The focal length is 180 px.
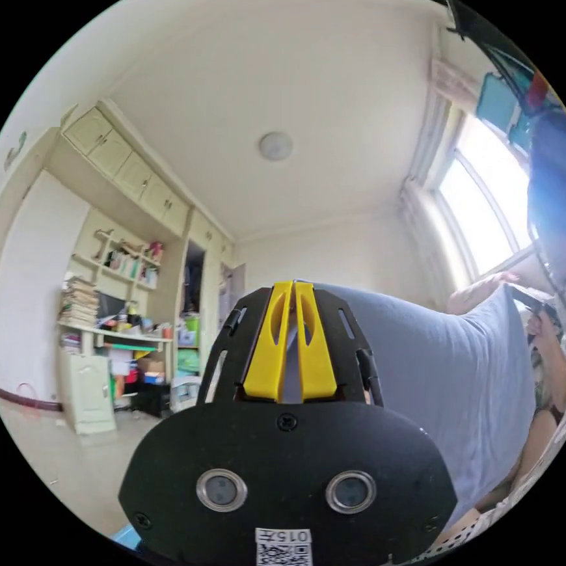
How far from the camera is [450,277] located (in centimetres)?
306.5

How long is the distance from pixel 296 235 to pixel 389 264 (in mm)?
3036

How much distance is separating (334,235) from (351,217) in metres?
0.95

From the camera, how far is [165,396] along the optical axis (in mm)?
2484

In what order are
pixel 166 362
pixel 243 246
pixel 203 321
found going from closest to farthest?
pixel 166 362 → pixel 203 321 → pixel 243 246

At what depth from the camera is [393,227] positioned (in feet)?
16.71

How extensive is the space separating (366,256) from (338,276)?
1.10m

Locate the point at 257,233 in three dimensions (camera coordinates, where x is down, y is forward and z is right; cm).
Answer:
(-166.1, 602.0, -88.1)

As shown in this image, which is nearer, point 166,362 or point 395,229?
point 166,362

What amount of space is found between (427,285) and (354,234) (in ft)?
8.79

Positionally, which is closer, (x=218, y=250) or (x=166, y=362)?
(x=166, y=362)

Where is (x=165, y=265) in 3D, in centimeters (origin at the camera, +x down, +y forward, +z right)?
(-38.9, 364.3, -266.8)

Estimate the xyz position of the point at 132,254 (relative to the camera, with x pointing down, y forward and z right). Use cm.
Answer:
(-54.7, 293.5, -305.9)

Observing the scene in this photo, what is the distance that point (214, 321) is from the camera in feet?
14.54

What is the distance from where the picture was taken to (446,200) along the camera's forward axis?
125.10 inches

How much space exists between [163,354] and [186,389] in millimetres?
911

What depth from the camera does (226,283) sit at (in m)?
5.34

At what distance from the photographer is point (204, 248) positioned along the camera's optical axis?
14.624ft

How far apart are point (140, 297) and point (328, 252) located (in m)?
5.05

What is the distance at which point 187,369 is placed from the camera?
10.851 ft

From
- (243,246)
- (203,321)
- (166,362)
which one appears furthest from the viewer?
(243,246)

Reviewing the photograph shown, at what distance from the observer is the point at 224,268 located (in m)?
5.37
